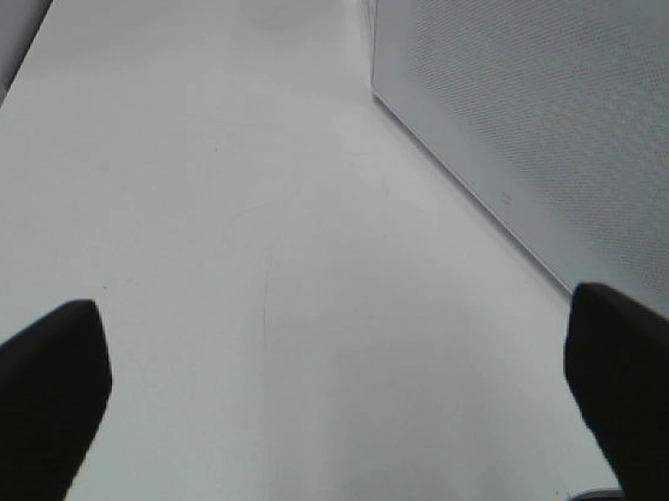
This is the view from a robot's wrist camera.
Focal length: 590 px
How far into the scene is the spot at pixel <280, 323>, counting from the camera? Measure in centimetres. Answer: 40.2
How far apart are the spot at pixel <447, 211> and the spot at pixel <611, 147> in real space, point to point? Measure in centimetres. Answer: 15.1
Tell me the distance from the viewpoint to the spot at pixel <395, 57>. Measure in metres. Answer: 0.481
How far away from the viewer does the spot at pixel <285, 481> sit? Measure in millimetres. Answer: 342
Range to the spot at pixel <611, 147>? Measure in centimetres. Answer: 32.6
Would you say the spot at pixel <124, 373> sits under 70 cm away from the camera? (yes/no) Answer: yes
